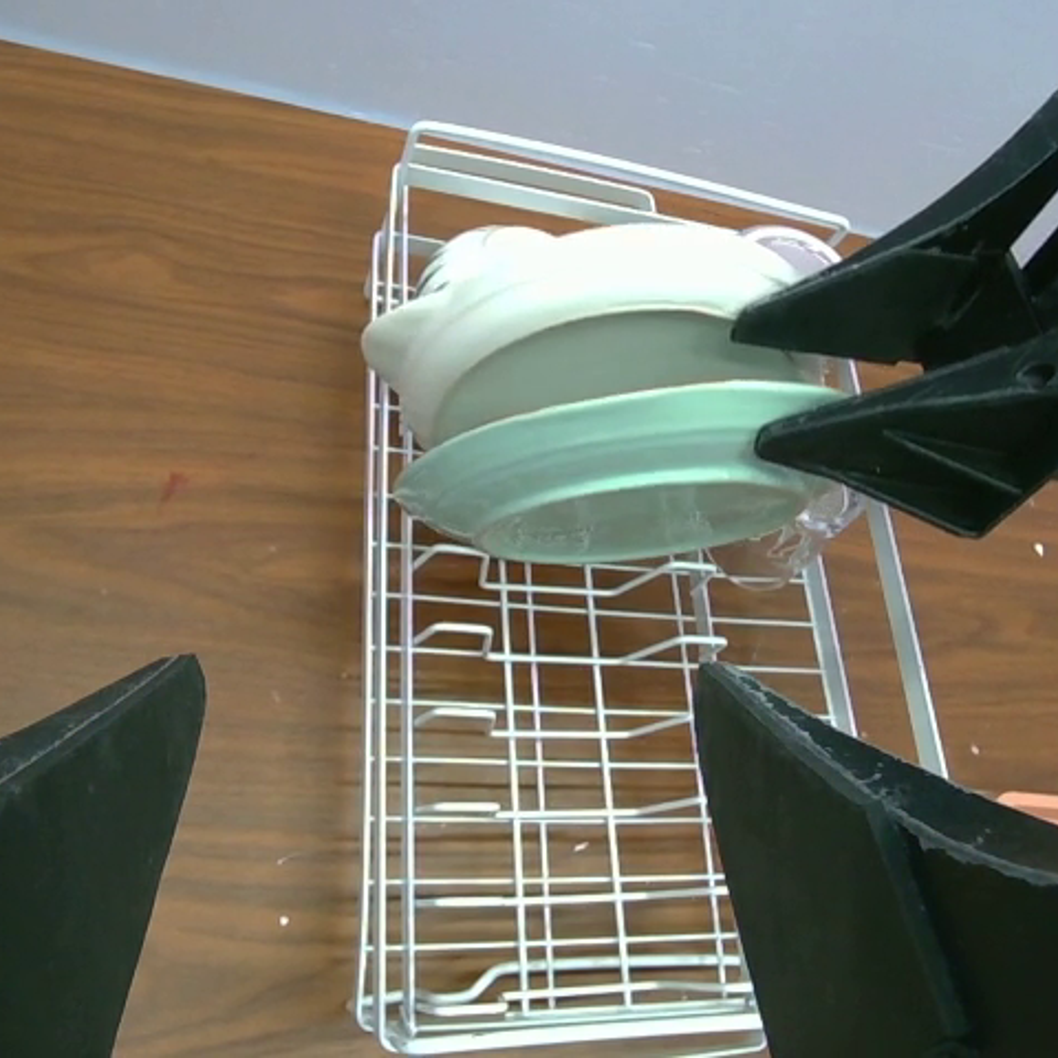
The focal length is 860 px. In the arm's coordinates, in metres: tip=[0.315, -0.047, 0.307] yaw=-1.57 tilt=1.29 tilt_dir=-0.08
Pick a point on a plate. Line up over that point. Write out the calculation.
Plate: at (525, 320)
Where the gripper would land: (300, 840)
Offset right in the image ≈ 0.049 m
Offset up in the image ≈ 0.161 m
Image right, in the arm's axes = (cos(yaw), sin(yaw)) = (cos(-1.57), sin(-1.57)) = (0.001, -1.000)
Image up, in the arm's axes = (-sin(yaw), cos(yaw)) = (1.000, 0.001)
Move = offset right × image right + offset up × image up = 0.049 × (0.001, -1.000) + 0.161 × (1.000, 0.001) = (0.161, -0.049) m
New position = tip + move = (0.315, -0.047) + (0.161, -0.049) = (0.476, -0.096) m
Distance to move = √(0.161² + (-0.049)²) = 0.168 m
Lined up before the move (within 0.02 m)? 0.168 ≥ 0.02, so no
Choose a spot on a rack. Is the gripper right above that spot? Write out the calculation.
Rack: at (545, 893)
Where the gripper would land: (300, 840)
Offset right in the image ≈ 0.121 m
Offset up in the image ≈ -0.022 m
Image right, in the arm's axes = (cos(yaw), sin(yaw)) = (cos(-1.57), sin(-1.57)) = (0.001, -1.000)
Image up, in the arm's axes = (-sin(yaw), cos(yaw)) = (1.000, 0.001)
Move = offset right × image right + offset up × image up = 0.121 × (0.001, -1.000) + (-0.022) × (1.000, 0.001) = (-0.022, -0.121) m
New position = tip + move = (0.315, -0.047) + (-0.022, -0.121) = (0.293, -0.168) m
Distance to move = √((-0.022)² + (-0.121)²) = 0.123 m
Lined up (within 0.02 m)? 0.123 ≥ 0.02, so no
